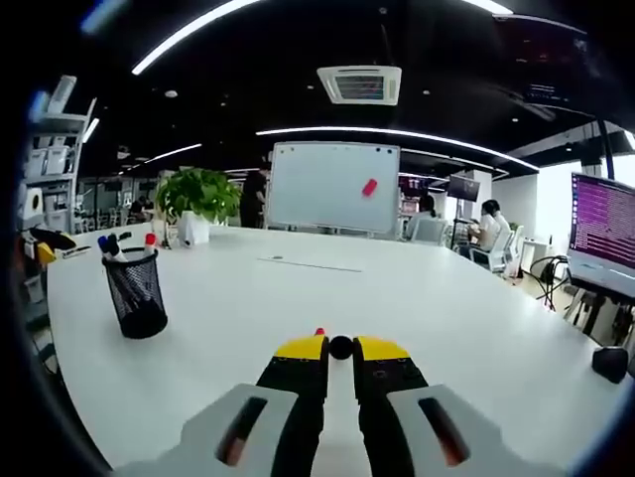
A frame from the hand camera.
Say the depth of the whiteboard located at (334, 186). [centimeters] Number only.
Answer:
137.3
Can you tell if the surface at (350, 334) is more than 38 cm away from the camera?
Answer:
no
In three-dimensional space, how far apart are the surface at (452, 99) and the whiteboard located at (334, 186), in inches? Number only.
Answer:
104.0
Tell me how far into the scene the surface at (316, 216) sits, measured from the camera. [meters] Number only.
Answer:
1.429
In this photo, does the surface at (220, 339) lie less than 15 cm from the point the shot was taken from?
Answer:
no
